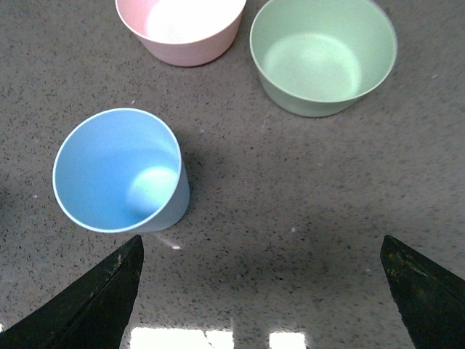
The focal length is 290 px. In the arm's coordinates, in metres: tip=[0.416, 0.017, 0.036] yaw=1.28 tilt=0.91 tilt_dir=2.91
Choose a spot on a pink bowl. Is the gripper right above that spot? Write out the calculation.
Pink bowl: pixel (186, 33)
Where the gripper would land: (253, 271)
Gap right in the image ≈ -0.067 m
Gap up in the image ≈ 0.232 m
Image right, in the arm's axes = (cos(yaw), sin(yaw)) = (cos(1.28), sin(1.28)) = (0.287, 0.958)
Image up, in the arm's axes = (-sin(yaw), cos(yaw)) = (-0.958, 0.287)
Move = gap right · image right + gap up · image up = -0.067 · (0.287, 0.958) + 0.232 · (-0.958, 0.287) = (-0.241, 0.002) m
Goal = tip + move = (0.416, 0.017) + (-0.241, 0.002) = (0.175, 0.019) m
Distance to move = √((-0.241)² + 0.002²) = 0.241 m
Lined up (within 0.02 m)? 0.241 ≥ 0.02, so no
